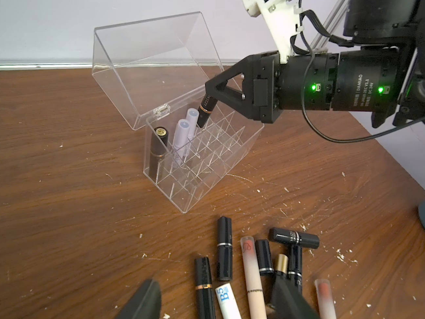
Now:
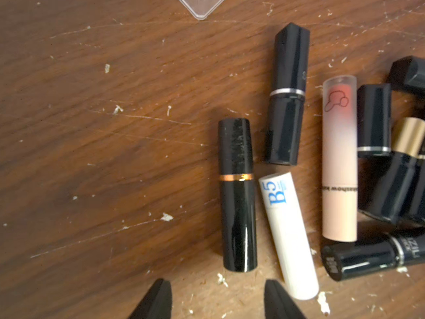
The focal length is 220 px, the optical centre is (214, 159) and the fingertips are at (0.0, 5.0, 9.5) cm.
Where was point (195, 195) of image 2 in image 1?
[182, 302]
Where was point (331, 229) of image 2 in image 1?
[253, 314]
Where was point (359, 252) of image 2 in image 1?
out of view
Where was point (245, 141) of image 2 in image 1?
[207, 268]
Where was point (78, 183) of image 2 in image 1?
[119, 297]
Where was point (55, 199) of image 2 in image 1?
[104, 308]
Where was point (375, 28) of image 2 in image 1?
[260, 214]
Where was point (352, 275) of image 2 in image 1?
out of view
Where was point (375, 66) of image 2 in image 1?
[263, 231]
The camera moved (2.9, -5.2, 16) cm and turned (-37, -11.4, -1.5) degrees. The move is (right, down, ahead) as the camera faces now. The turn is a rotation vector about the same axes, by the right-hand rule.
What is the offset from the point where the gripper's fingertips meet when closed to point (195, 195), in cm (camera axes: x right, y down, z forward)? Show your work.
Match in image 1: (182, 302)
Lens distortion: small, but non-square pixels can throw off triangulation
Depth by eye ≈ 13.7 cm
Right of the camera = (x − centre x) × depth / focal length = (195 − 214) × 13.7 / 220 = -1.2 cm
Down from the camera = (y − centre y) × depth / focal length = (195 − 159) × 13.7 / 220 = 2.2 cm
From the fingertips = (right, down, depth) − fingertips = (-1.2, 2.2, 13.7) − (0.0, 5.0, 9.5) = (-1.2, -2.8, 4.2) cm
If I closed now, would that point be between the fingertips? no
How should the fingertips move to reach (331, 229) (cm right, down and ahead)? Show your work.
Match in image 1: (253, 314)
Lens distortion: small, but non-square pixels can throw off triangulation
Depth by eye ≈ 13.2 cm
Right of the camera ≈ 7.0 cm
Down from the camera ≈ 3.9 cm
From the fingertips = (right, down, depth) − fingertips = (7.0, 3.9, 13.2) − (0.0, 5.0, 9.5) = (7.0, -1.1, 3.7) cm
If I closed now, would that point be between the fingertips? no
